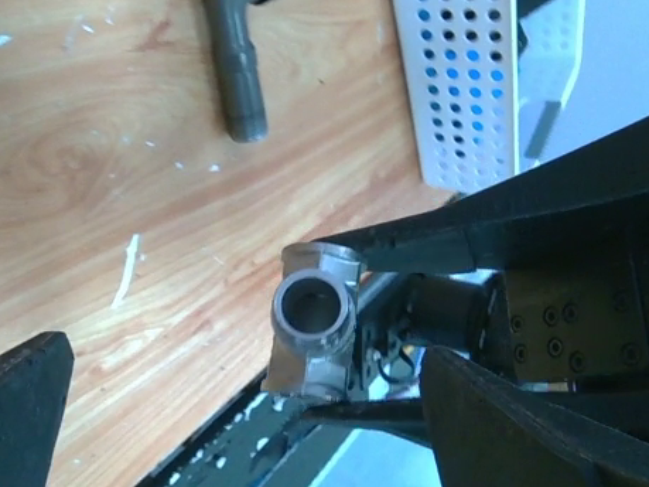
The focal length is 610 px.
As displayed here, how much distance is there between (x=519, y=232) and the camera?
17.6 cm

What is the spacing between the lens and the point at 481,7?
0.408 metres

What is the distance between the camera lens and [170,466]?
31.4 cm

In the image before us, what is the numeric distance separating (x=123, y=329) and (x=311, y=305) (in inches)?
5.39

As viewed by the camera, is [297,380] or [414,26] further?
[414,26]

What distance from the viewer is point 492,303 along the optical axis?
21.2 cm

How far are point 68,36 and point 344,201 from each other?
9.71 inches

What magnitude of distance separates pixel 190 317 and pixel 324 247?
0.499ft

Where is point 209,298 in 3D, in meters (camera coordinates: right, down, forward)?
(-0.061, 0.029, 0.315)

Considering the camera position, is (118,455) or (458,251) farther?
(118,455)

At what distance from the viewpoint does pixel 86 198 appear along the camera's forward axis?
0.763 feet

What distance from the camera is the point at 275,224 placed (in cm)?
35.9

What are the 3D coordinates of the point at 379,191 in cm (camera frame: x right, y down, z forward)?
(4.0, -3.9, 48.1)

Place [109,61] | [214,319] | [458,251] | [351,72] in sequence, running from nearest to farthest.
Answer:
[458,251] < [109,61] < [214,319] < [351,72]

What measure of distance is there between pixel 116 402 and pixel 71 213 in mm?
94

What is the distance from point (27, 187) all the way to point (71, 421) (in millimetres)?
102

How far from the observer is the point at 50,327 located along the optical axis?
22.8cm

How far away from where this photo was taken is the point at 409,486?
714 mm

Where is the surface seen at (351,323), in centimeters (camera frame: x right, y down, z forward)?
(0.6, 2.1, 15.8)

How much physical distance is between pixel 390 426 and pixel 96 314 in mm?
142

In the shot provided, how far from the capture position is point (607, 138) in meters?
0.162

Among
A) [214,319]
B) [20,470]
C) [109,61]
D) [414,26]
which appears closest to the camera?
[20,470]

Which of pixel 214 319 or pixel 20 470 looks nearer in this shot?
pixel 20 470
